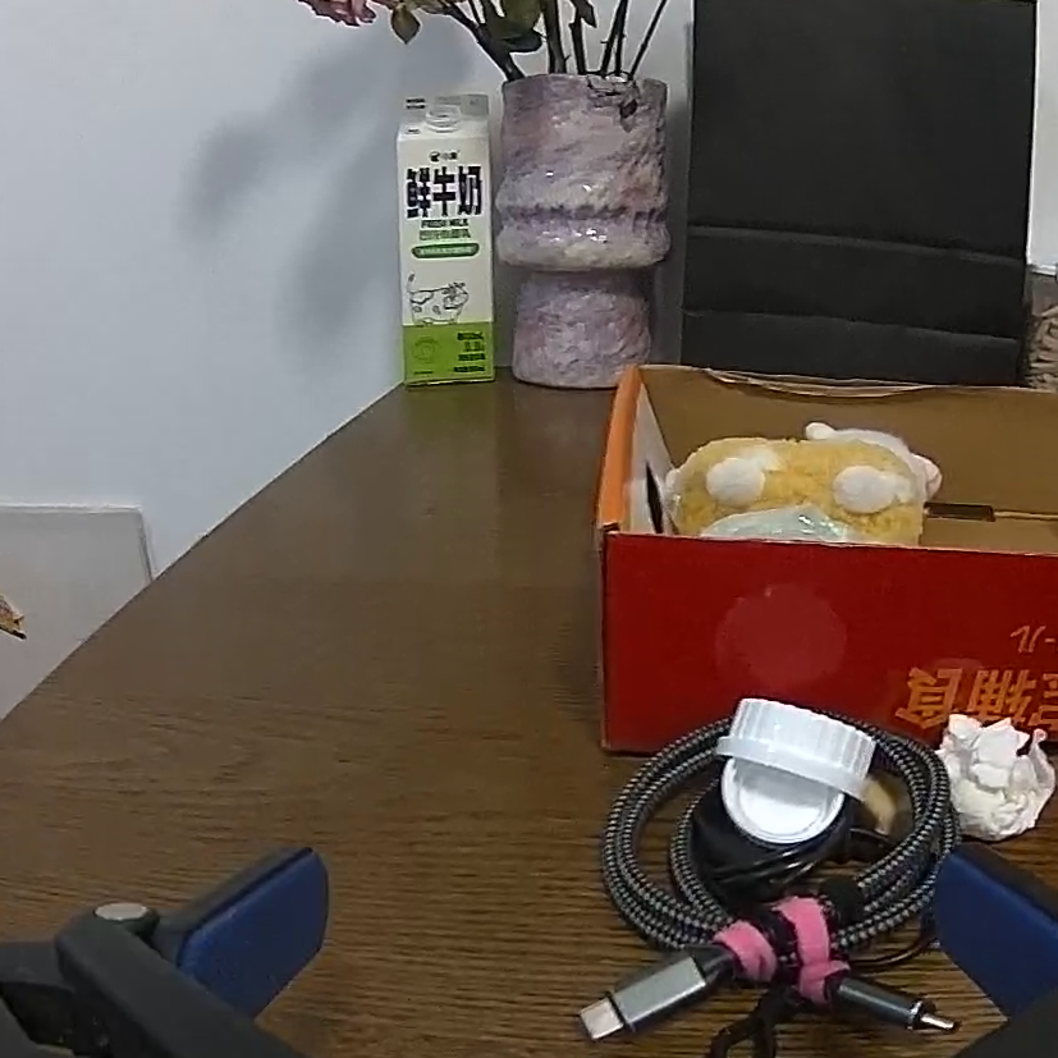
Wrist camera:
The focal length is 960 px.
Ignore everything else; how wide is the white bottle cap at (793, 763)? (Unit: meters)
0.03 meters
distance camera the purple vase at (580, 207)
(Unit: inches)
25 inches
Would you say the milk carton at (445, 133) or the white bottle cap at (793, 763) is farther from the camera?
The milk carton
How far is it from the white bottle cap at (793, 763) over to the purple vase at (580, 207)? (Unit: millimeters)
535 millimeters
